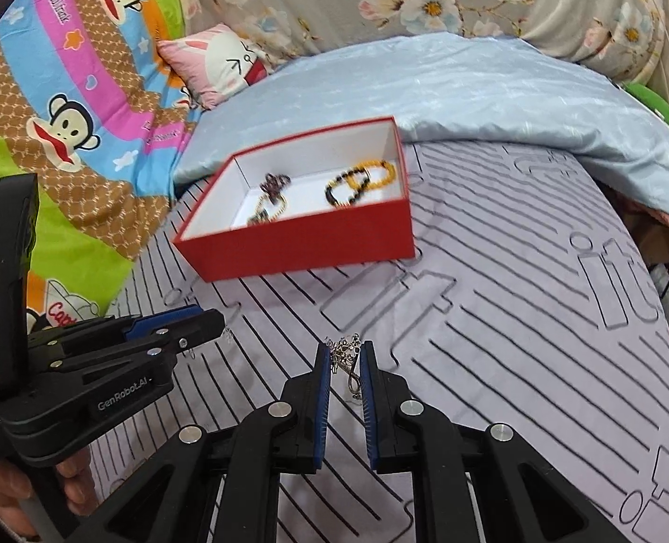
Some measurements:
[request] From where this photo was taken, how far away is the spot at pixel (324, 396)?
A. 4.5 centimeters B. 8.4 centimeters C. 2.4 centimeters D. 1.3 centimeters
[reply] B.
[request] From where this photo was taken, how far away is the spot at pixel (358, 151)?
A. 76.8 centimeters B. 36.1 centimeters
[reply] B.
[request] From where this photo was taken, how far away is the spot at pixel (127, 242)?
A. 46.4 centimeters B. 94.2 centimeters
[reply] A.
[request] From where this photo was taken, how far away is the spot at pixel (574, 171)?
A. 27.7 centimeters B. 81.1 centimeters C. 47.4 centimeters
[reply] A.
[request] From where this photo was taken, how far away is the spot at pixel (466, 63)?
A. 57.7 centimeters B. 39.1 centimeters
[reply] A.
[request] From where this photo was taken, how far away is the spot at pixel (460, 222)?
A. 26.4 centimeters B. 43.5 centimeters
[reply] A.
